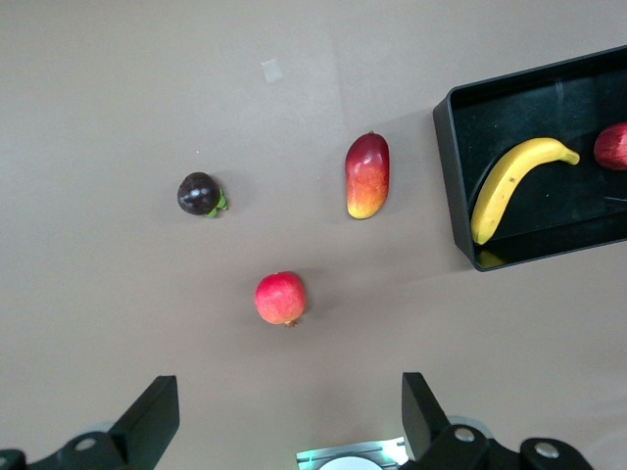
Image-frame vertical shift to point the jaws at the box at (446, 147) ... up
the box at (446, 147) distance along gripper axis (centimetres) ... 36.6
the box at (446, 147) left or right of hand ... right
